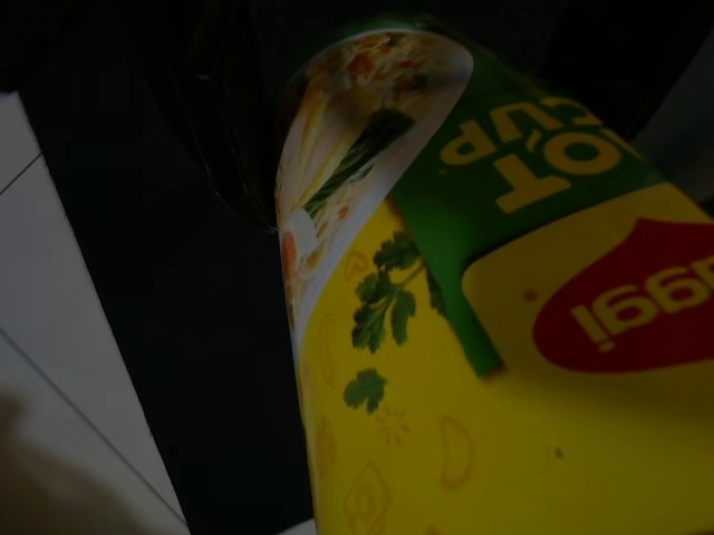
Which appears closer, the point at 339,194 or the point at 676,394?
the point at 676,394

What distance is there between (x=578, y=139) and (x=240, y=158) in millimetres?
54

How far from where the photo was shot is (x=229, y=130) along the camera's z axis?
72 mm

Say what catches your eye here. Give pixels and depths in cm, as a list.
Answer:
- cup (501, 369): 5.2 cm

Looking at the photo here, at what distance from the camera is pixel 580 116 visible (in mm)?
63

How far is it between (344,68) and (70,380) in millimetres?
684

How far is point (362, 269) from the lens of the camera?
0.061 metres

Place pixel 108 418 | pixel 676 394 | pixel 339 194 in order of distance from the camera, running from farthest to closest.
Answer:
pixel 108 418, pixel 339 194, pixel 676 394

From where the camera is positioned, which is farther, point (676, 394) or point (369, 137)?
point (369, 137)

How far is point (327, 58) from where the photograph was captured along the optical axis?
8.5cm

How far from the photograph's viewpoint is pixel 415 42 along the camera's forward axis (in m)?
0.078

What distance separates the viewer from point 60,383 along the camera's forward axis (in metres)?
0.609

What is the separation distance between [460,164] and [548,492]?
0.134ft

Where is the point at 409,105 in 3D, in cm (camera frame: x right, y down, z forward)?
(0.8, -2.6, 6.8)

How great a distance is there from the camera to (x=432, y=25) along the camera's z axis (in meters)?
0.082

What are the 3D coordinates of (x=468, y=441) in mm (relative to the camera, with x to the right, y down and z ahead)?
(13, 19, 52)

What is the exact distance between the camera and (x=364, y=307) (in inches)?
2.40
